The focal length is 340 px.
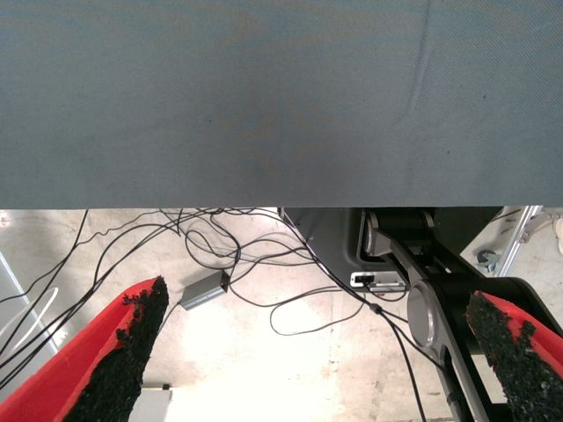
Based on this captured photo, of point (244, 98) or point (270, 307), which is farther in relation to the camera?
point (270, 307)

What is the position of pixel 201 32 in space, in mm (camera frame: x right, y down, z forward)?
(-48, -102, 190)

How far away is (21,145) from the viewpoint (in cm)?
22.4

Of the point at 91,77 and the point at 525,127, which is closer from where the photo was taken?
the point at 91,77

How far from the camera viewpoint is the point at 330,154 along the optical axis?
9.14 inches

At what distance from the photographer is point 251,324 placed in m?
1.670

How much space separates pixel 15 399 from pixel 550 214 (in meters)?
1.566

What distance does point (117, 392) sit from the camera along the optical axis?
70 mm

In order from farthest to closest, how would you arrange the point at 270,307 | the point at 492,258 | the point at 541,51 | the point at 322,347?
the point at 322,347 → the point at 270,307 → the point at 492,258 → the point at 541,51

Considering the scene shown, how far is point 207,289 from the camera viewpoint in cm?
145.9

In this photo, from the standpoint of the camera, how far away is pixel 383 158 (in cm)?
23.5

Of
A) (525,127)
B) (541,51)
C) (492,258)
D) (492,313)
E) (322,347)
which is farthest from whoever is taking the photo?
(322,347)

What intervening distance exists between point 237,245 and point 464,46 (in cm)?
127.4

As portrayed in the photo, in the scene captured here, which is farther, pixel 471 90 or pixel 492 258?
pixel 492 258

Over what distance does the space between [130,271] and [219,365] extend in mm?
747

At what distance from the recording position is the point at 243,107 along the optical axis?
0.700 ft

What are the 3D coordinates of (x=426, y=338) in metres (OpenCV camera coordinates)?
(0.226, 0.203, 0.553)

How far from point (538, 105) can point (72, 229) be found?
1551 millimetres

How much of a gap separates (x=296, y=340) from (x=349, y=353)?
11.86 inches

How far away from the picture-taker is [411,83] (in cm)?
20.8

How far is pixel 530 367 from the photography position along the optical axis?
74 mm

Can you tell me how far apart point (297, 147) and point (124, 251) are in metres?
1.389

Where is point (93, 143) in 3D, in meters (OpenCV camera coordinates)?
(-0.128, -0.047, 0.224)
